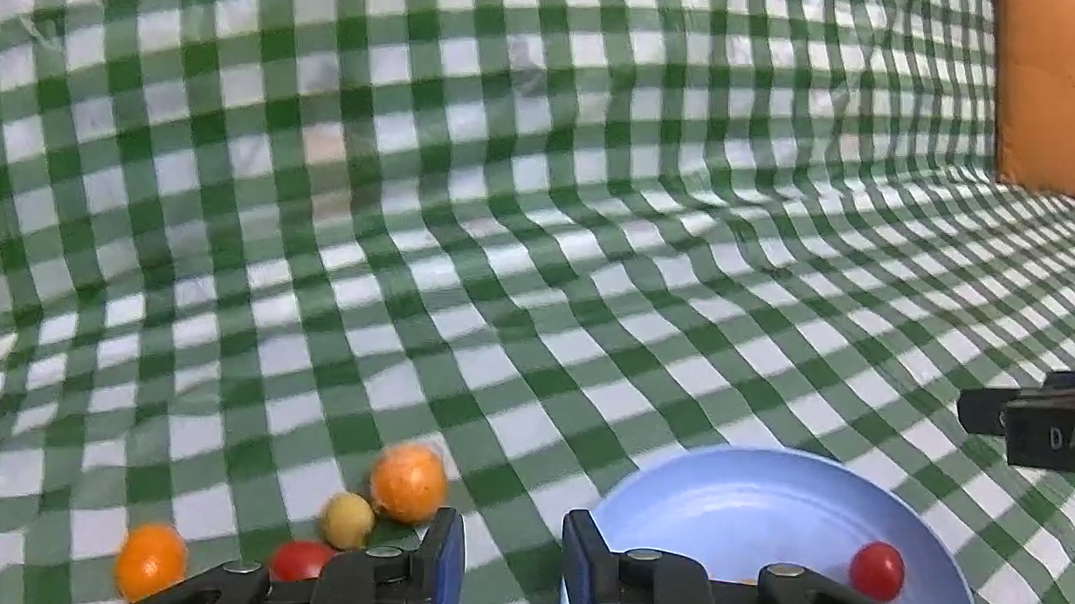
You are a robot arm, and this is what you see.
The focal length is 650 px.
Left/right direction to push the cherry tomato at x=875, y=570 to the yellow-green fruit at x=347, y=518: left.
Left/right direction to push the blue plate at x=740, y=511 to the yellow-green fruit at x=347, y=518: left.
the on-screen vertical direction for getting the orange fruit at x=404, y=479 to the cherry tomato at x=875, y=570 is down
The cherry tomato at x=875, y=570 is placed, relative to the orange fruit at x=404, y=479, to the right in this shot.
